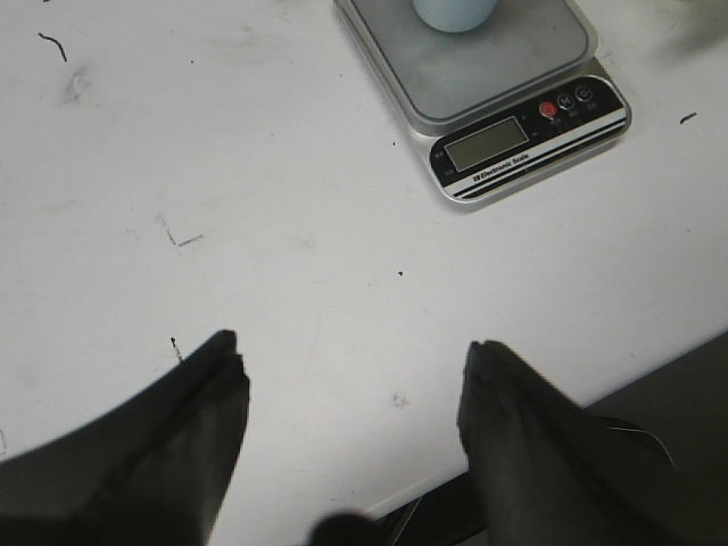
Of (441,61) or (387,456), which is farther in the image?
(441,61)

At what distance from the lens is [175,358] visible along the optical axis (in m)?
0.354

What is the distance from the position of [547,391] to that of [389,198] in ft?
0.981

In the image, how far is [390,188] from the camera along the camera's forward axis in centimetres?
38.9

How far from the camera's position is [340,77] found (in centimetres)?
41.6

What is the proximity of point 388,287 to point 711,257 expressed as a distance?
215 millimetres

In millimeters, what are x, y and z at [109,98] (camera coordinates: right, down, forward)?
(-186, -109, 410)

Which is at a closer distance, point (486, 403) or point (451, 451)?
point (486, 403)

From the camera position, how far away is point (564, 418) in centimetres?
8.6

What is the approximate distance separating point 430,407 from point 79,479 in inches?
11.62

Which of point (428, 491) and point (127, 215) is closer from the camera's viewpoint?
point (428, 491)

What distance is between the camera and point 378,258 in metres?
0.373

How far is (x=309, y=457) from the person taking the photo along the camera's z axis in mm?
333

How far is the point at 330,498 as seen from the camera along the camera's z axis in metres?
0.326

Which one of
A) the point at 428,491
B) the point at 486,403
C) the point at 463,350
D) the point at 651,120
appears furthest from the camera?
the point at 651,120

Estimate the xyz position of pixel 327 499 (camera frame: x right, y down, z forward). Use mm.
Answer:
(-22, 146, 326)

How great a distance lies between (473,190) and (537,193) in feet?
0.167

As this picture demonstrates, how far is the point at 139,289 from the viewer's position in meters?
0.366

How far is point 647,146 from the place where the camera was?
0.398m

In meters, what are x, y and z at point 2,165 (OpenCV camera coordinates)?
(-0.253, -0.057, 0.393)

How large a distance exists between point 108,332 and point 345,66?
24.8 cm

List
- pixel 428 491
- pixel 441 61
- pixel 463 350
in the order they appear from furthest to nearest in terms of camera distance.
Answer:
pixel 441 61 > pixel 463 350 > pixel 428 491

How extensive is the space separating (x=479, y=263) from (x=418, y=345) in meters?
0.069
